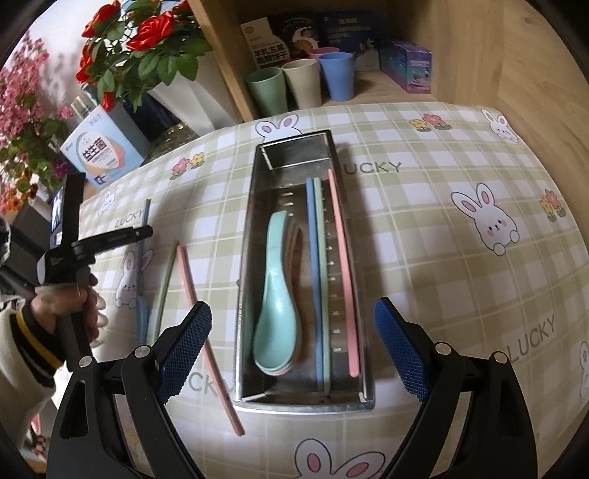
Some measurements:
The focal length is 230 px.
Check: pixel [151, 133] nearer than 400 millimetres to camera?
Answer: No
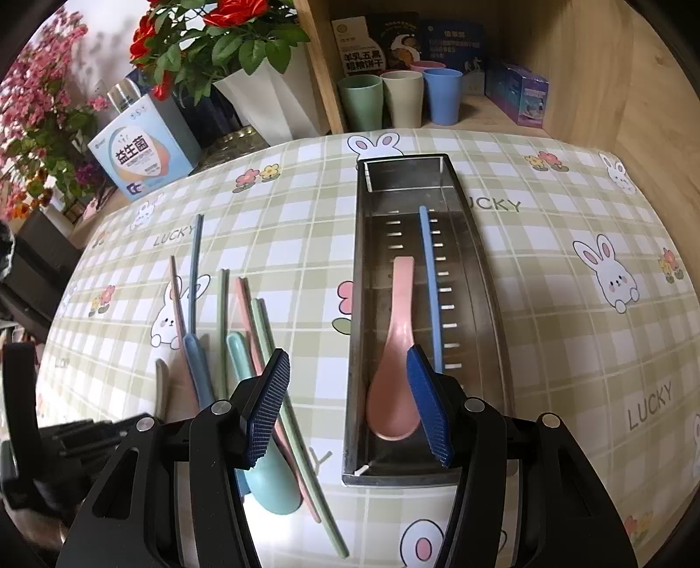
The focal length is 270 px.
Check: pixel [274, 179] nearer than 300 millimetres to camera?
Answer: No
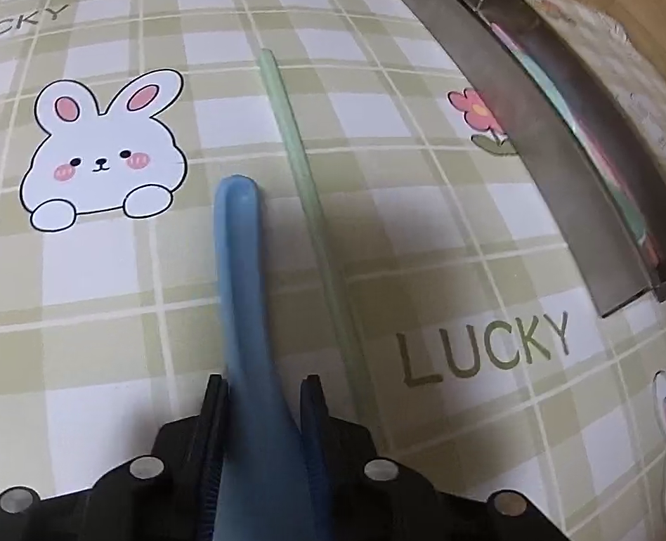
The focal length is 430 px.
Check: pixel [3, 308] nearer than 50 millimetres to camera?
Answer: No
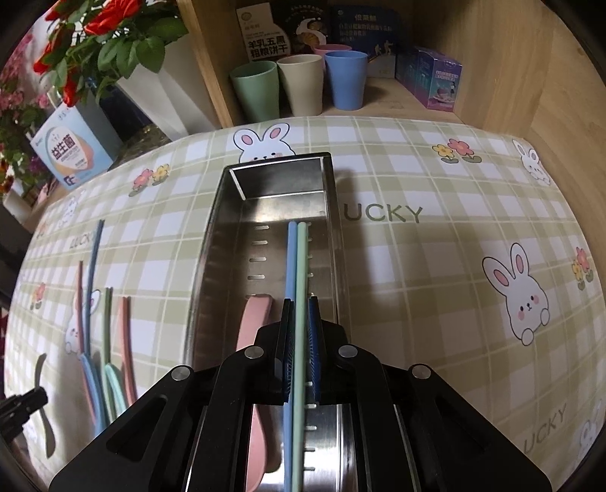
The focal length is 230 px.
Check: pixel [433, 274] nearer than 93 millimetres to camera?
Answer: No
